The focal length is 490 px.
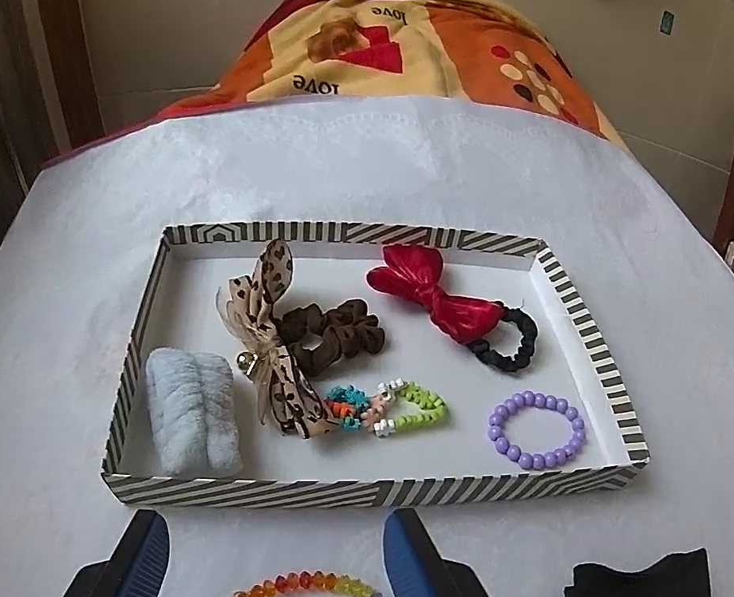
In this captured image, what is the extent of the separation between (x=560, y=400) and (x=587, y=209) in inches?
11.13

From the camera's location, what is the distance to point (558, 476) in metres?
0.251

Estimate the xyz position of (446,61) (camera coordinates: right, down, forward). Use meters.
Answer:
(0.115, -0.315, 0.593)

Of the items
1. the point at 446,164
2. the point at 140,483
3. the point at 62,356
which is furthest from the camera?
the point at 446,164

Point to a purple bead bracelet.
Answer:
(538, 432)

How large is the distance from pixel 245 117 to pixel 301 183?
11.1cm

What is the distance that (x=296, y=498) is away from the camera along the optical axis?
237 millimetres

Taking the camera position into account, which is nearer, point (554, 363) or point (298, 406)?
point (298, 406)

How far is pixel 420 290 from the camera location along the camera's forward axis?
0.364 meters

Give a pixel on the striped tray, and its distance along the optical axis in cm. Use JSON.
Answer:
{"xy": [374, 489], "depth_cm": 23.6}

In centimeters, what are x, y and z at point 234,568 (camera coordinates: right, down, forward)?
(-6.5, 13.8, 21.8)

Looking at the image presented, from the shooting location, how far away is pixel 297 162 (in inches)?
18.22

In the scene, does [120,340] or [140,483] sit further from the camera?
[120,340]

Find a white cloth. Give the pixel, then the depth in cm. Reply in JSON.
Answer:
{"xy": [358, 194], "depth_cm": 45.3}

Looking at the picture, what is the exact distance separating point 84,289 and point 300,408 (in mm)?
220

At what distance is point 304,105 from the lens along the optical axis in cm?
50.2

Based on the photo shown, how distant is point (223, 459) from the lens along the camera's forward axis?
0.238 meters

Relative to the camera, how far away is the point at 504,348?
364 mm

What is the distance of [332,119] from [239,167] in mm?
116

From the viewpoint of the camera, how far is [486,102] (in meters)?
0.555
